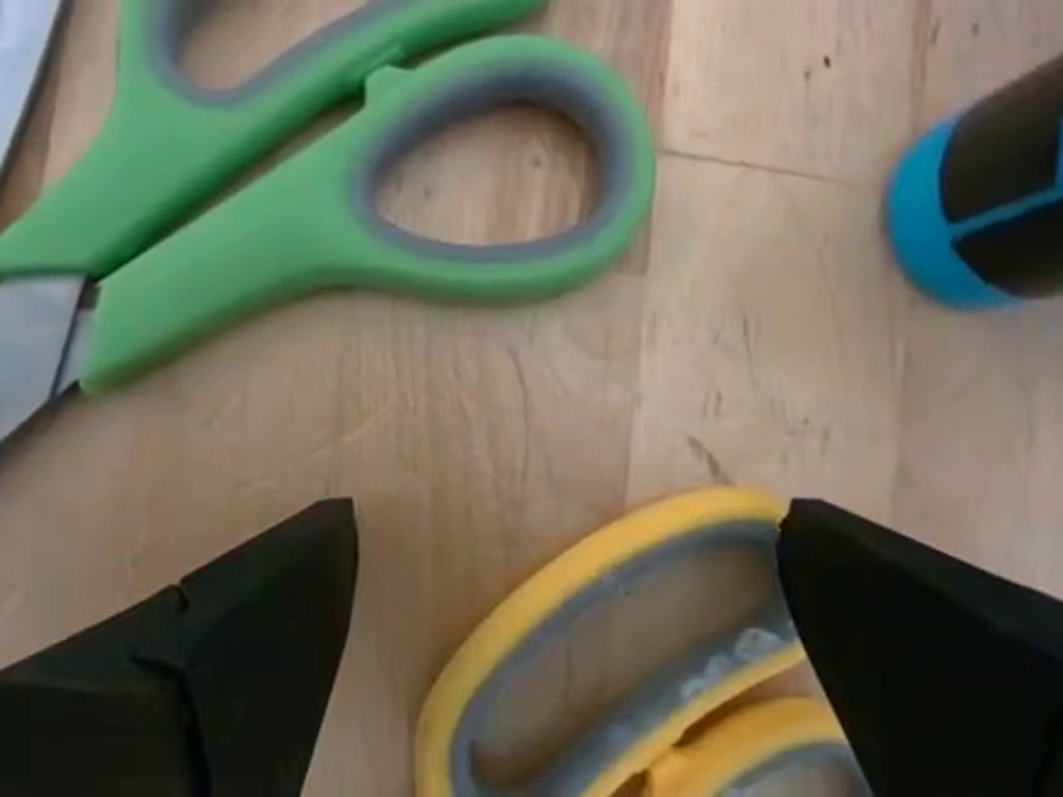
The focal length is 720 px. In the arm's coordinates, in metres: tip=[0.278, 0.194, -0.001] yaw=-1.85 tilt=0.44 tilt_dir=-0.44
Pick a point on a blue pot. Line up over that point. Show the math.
Blue pot: pixel (1035, 180)
Going straight down, the gripper lands at: (558, 524)
Offset right in the picture ≈ 0.059 m
Offset up in the picture ≈ 0.047 m
Picture right, in the arm's axes = (cos(yaw), sin(yaw)) = (cos(-1.85), sin(-1.85)) = (-0.276, -0.961)
Picture up, in the arm's axes = (-sin(yaw), cos(yaw)) = (0.961, -0.276)
Move = offset right × picture right + offset up × picture up = 0.059 × (-0.276, -0.961) + 0.047 × (0.961, -0.276) = (0.029, -0.070) m
Target = tip + move = (0.278, 0.194) + (0.029, -0.070) = (0.307, 0.124) m
Length of the move = √(0.029² + (-0.070)²) = 0.076 m
Lined up to begin with (within 0.02 m)? 0.076 ≥ 0.02, so no
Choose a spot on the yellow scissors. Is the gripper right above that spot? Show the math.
Yellow scissors: pixel (616, 651)
Going straight down, the gripper lands at: (558, 524)
Offset right in the picture ≈ 0.010 m
Offset up in the picture ≈ -0.020 m
Picture right, in the arm's axes = (cos(yaw), sin(yaw)) = (cos(-1.85), sin(-1.85)) = (-0.276, -0.961)
Picture up, in the arm's axes = (-sin(yaw), cos(yaw)) = (0.961, -0.276)
Move = offset right × picture right + offset up × picture up = 0.010 × (-0.276, -0.961) + (-0.020) × (0.961, -0.276) = (-0.022, -0.004) m
Target = tip + move = (0.278, 0.194) + (-0.022, -0.004) = (0.256, 0.190) m
Length of the move = √((-0.022)² + (-0.004)²) = 0.022 m
Lined up (within 0.02 m)? 0.022 ≥ 0.02, so no
